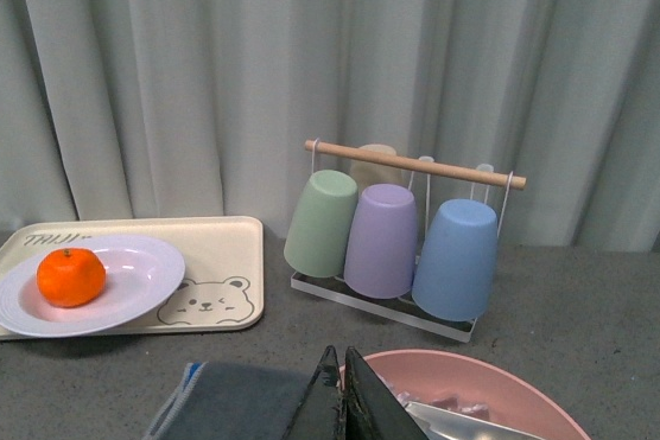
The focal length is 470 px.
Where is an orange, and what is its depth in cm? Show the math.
Location: (70, 276)
Edges: (71, 248), (71, 306)
Size in pixels = 306 - 248 = 58 px
Physical size ~ 6.9 cm
Depth = focal length * physical size / size in pixels = 470 * 6.9 / 58 = 55.9 cm
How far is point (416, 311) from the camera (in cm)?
55.7
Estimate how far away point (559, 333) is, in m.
0.542
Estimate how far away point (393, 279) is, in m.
0.496
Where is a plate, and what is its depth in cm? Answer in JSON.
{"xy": [144, 267], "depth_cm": 62.9}
